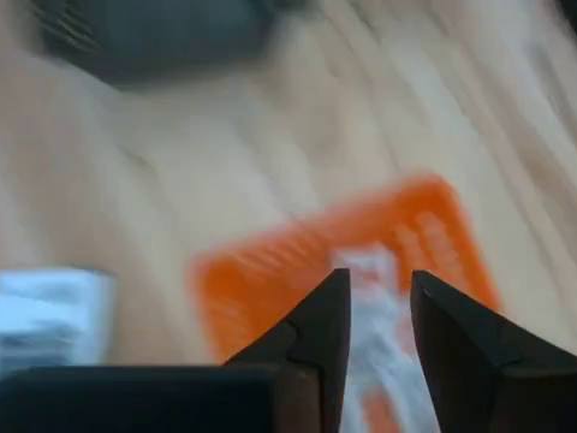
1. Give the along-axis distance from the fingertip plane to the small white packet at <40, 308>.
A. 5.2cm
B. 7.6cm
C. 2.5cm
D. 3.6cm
A. 5.2cm
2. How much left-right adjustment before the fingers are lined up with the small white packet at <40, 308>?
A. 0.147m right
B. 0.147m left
B. 0.147m left
